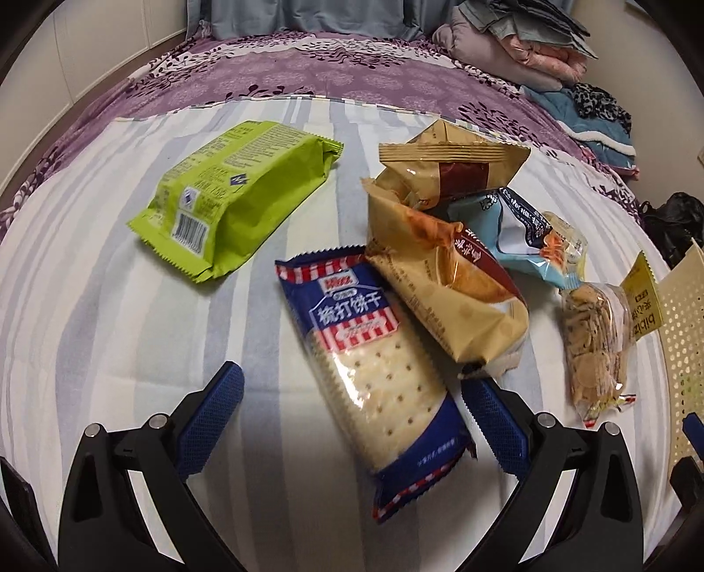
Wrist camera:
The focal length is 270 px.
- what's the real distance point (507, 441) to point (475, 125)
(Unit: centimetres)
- 56.6 centimetres
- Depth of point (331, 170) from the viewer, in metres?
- 0.199 metres
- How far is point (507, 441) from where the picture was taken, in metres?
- 0.065 metres
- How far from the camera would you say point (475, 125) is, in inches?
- 17.0 inches
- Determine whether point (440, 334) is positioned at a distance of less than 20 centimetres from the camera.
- Yes
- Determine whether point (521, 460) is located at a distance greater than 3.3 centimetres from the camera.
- Yes
